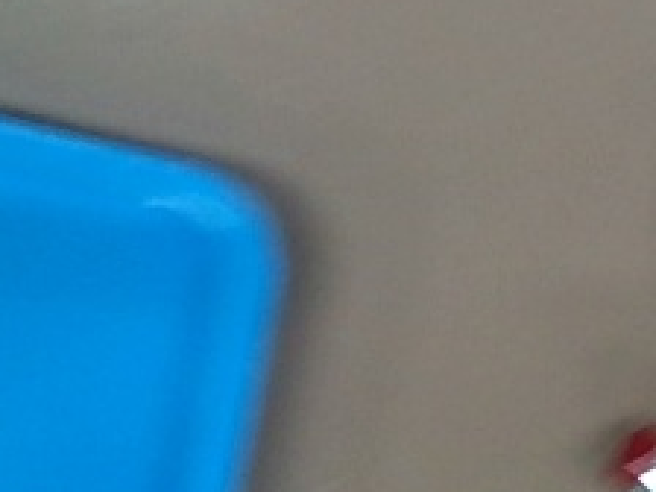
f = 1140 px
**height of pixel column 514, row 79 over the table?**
0.0 cm

